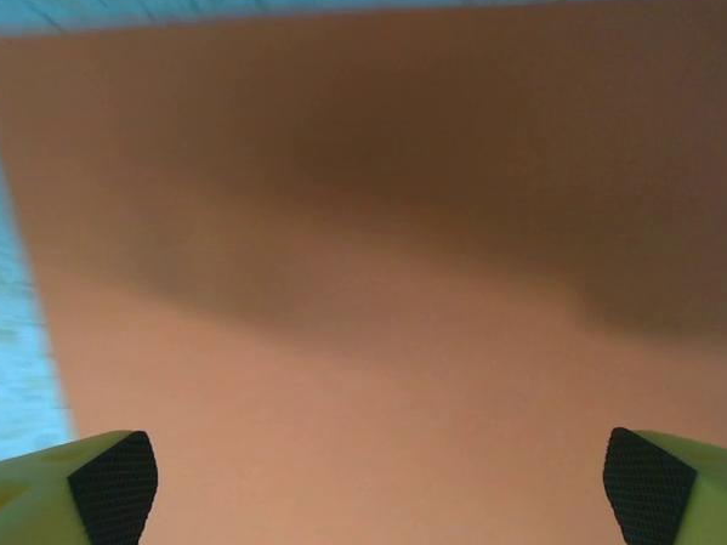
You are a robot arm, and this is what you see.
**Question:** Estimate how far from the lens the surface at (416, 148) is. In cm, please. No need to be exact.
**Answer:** Looks like 11 centimeters.

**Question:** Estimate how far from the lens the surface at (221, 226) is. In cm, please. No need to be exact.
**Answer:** Looks like 12 centimeters.

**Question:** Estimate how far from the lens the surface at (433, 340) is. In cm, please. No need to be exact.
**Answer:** Looks like 12 centimeters.

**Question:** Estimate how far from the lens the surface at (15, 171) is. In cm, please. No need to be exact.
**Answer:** Looks like 12 centimeters.

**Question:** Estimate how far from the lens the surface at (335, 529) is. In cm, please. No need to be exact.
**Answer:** Looks like 14 centimeters.

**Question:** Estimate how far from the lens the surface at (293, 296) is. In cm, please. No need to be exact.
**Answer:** Looks like 12 centimeters.

